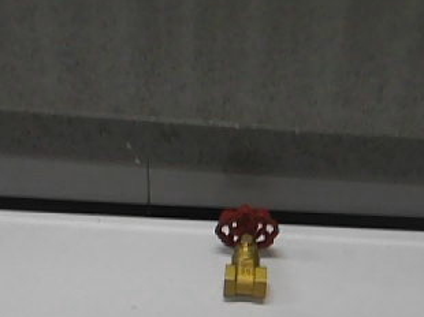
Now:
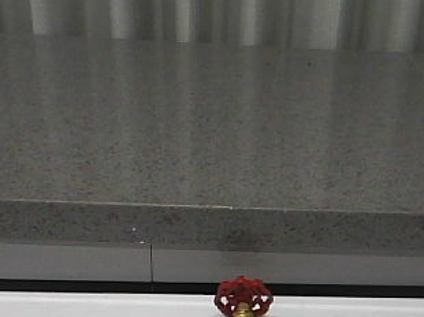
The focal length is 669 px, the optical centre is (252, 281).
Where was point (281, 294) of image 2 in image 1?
[288, 222]
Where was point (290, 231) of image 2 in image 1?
[302, 154]
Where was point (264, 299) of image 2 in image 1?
[270, 231]
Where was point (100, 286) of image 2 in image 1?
[92, 205]
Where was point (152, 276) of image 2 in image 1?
[148, 198]
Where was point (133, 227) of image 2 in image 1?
[127, 143]
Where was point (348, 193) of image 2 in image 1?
[367, 112]
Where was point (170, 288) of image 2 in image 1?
[167, 211]
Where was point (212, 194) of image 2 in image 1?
[216, 109]
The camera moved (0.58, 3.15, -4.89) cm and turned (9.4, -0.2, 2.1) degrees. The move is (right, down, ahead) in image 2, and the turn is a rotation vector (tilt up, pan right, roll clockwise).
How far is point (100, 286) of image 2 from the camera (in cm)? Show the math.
Same point in image 1: (92, 205)
Lens distortion: small
With the camera's turn undone = (92, 205) rotated by (-9.4, 0.2, -2.1) degrees = (95, 321)
Disparity in y = 321 - 286 = 35 px
Pixels from centre = 321 - 281 = 40 px
Depth = (focal length * move down - pixels from centre * move ahead) / disparity = (669 * 3.15 - 40 * (-4.89)) / 35 = (2107.35 - (-195.6)) / 35 = 2302.95 / 35 = 65.8 cm
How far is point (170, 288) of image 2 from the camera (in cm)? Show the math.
Same point in image 1: (167, 211)
Lens distortion: small
With the camera's turn undone = (167, 211) rotated by (-9.4, 0.2, -2.1) degrees = (169, 324)
Disparity in y = 324 - 288 = 36 px
Pixels from centre = 324 - 281 = 43 px
Depth = (focal length * move down - pixels from centre * move ahead) / disparity = (669 * 3.15 - 43 * (-4.89)) / 36 = (2107.35 - (-210.27)) / 36 = 2317.62 / 36 = 64.4 cm
